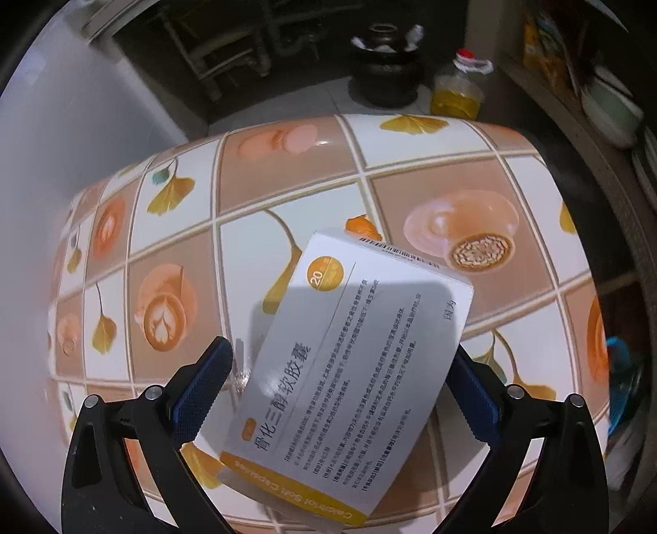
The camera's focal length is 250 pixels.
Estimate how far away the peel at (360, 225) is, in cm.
13.7
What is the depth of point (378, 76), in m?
0.62
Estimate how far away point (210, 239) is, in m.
0.14
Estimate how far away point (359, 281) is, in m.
0.09
